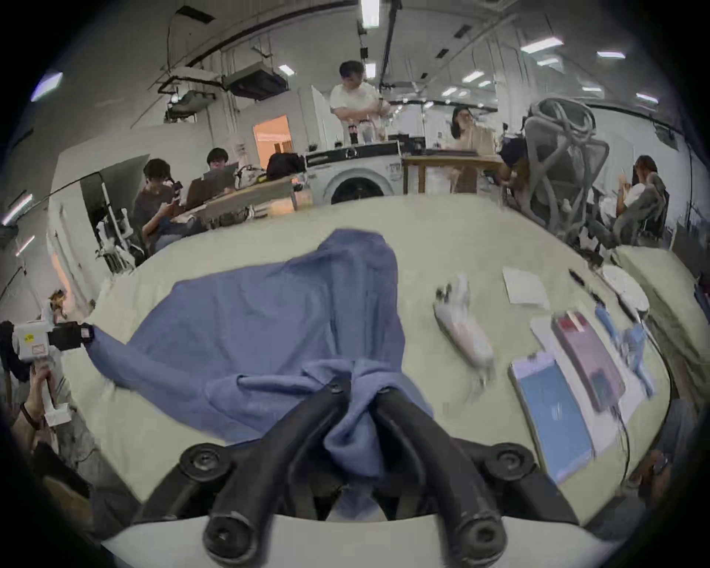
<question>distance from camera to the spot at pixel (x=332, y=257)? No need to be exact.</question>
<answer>approximately 39 centimeters</answer>
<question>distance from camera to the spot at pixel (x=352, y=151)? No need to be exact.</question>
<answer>approximately 110 centimeters</answer>
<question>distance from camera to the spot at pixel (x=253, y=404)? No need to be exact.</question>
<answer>approximately 17 centimeters</answer>
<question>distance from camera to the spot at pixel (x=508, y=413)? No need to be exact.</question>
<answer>approximately 15 centimeters</answer>
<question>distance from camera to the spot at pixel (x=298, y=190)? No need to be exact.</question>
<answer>approximately 125 centimeters</answer>
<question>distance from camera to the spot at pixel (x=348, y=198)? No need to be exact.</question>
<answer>approximately 129 centimeters</answer>
